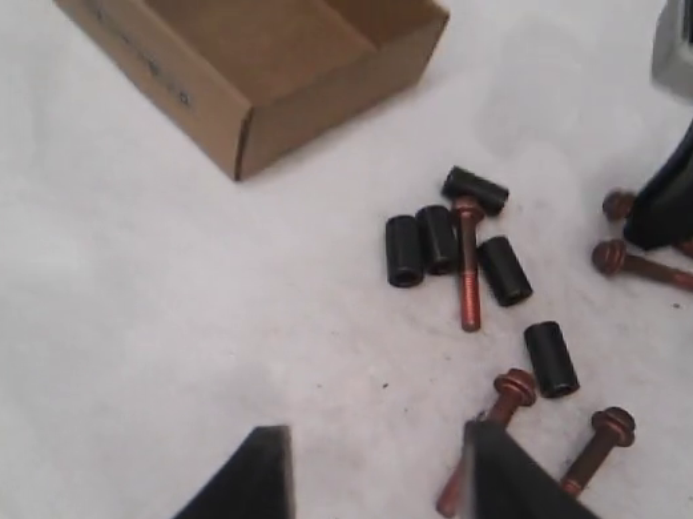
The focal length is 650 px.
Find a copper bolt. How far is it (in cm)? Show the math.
Location: (612, 425)
Endpoints: (564, 476), (629, 414)
Size in the image = √((629 - 564)² + (476 - 414)²) = 90 px
True size ≈ 4.2 cm
Depth = focal length · true size / size in the image = 650 · 4.2 / 90 = 30.3 cm
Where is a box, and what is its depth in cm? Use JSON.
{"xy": [254, 76], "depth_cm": 35.9}
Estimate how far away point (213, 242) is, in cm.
29.9
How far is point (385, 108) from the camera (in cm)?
37.9
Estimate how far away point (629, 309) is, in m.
0.35
